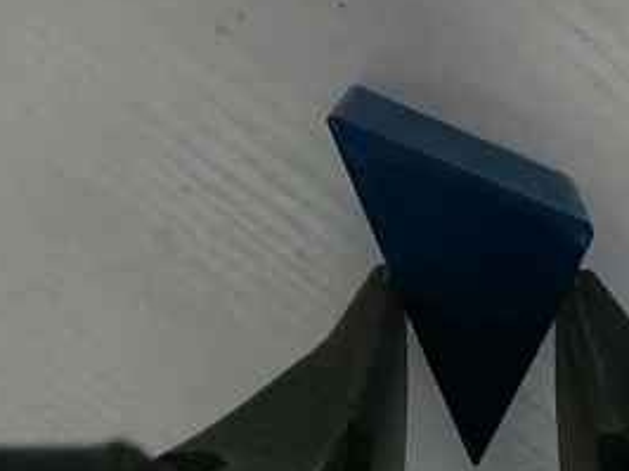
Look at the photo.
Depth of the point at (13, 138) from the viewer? The camera is separated from the point at (13, 138) by 6.5 in.
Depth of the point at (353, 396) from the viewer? The camera is separated from the point at (353, 396) by 3.7 in.
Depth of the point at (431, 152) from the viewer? The camera is separated from the point at (431, 152) by 5.1 in.
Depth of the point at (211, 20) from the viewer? The camera is separated from the point at (211, 20) by 6.0 in.
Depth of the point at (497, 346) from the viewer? The camera is separated from the point at (497, 346) by 5.4 in.
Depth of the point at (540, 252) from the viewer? The camera is separated from the point at (540, 252) by 5.0 in.
